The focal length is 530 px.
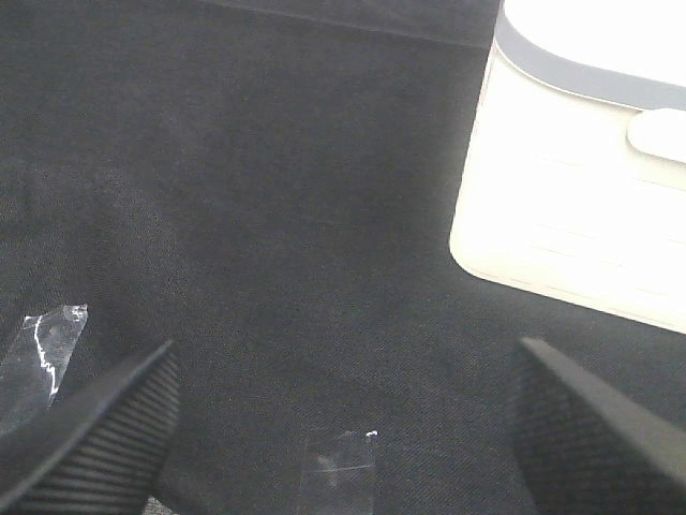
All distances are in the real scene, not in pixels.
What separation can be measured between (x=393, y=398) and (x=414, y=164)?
0.24 m

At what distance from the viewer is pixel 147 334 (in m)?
0.39

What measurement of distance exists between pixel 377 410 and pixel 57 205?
31.5 centimetres

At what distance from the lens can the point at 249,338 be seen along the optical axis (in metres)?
0.40

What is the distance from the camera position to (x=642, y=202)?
323 millimetres

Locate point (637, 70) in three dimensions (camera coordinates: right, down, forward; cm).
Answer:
(14.5, -8.3, 26.7)

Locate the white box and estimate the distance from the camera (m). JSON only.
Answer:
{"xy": [579, 181], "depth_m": 0.326}

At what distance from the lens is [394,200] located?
0.49 m

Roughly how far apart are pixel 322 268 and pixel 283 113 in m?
0.20

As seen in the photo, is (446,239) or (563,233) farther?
(446,239)

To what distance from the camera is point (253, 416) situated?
1.185 feet

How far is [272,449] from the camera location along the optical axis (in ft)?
1.15

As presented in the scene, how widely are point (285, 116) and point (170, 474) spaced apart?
13.88 inches

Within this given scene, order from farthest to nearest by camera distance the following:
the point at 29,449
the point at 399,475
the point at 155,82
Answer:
the point at 155,82, the point at 399,475, the point at 29,449

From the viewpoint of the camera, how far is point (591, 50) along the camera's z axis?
27.4 cm

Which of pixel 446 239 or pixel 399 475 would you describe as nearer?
pixel 399 475

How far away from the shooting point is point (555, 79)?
0.908ft

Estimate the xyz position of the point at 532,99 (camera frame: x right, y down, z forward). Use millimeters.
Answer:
(102, -76, 292)
